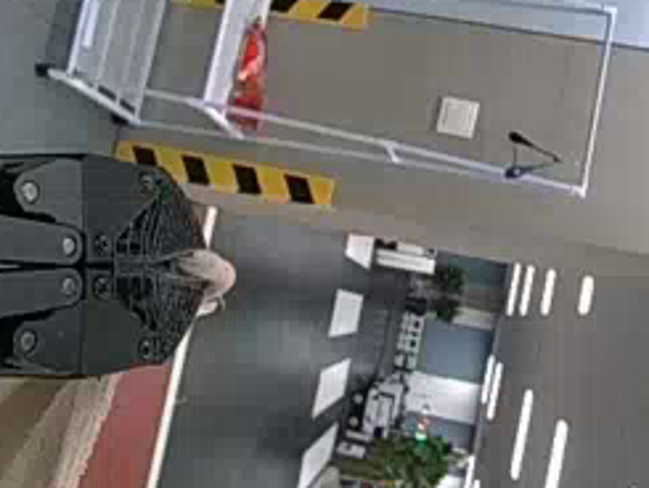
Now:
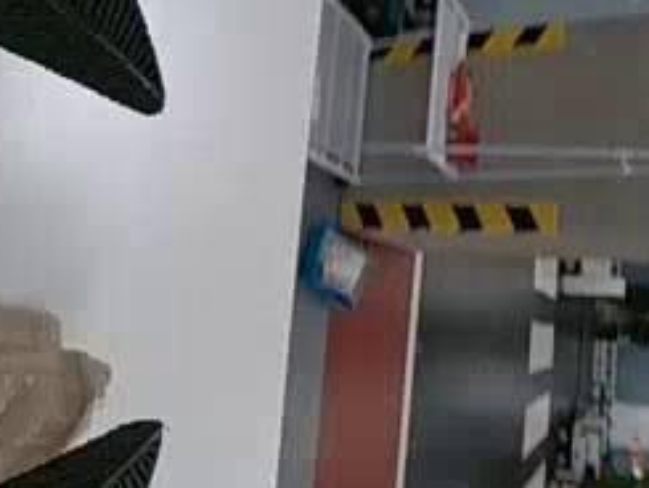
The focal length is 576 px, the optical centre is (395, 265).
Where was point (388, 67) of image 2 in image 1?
[189, 6]
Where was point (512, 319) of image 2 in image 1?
[316, 285]
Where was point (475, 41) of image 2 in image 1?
[281, 2]
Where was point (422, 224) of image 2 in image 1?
[200, 179]
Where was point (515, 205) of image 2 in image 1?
[293, 174]
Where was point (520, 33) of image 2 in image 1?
[327, 5]
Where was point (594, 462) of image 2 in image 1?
[384, 425]
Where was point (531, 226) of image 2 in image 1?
[306, 198]
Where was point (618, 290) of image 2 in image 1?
[428, 268]
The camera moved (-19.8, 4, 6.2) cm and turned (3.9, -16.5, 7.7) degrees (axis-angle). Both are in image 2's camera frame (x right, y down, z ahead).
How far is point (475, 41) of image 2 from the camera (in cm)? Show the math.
Same point in image 1: (281, 2)
Lens distortion: small
Corrected for the turn = (281, 2) rotated by (-3.9, 16.5, -7.7) degrees = (419, 59)
Parallax in x = 419 - 475 = -56 px
Pixels from centre = 419 - 395 = 24 px
Depth = (focal length × move right - pixels from centre × move ahead) / parallax = (576 × (-19.8) - 24 × 6.2) / (-56) = (-11404.8 - 148.8) / (-56) = -11553.6 / (-56) = 206.3 cm
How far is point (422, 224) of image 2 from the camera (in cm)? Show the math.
Same point in image 1: (200, 179)
Lens distortion: small
Corrected for the turn = (200, 179) rotated by (-3.9, 16.5, -7.7) degrees = (367, 237)
Parallax in x = 367 - 422 = -55 px
Pixels from centre = 367 - 395 = -28 px
Depth = (focal length × move right - pixels from centre × move ahead) / parallax = (576 × (-19.8) - (-28) × 6.2) / (-55) = (-11404.8 - (-173.6)) / (-55) = -11231.2 / (-55) = 204.2 cm
